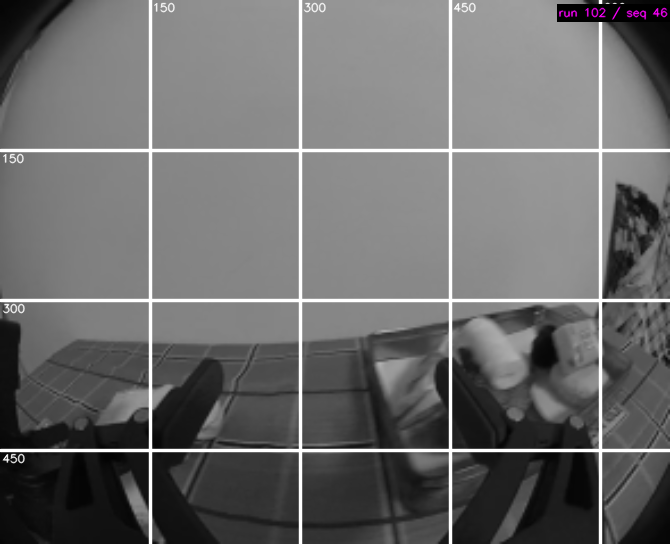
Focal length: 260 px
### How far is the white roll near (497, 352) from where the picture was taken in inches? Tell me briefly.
Close to 6.5 inches.

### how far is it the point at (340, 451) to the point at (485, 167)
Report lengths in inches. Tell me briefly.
16.1 inches or so.

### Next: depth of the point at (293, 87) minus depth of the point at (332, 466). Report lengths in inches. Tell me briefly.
About 4.1 inches further away.

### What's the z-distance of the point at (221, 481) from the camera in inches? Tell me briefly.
5.7 inches, roughly.

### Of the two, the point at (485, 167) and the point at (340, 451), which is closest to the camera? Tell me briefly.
Looks like the point at (340, 451).

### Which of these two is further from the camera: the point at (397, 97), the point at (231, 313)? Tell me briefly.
Looks like the point at (231, 313).

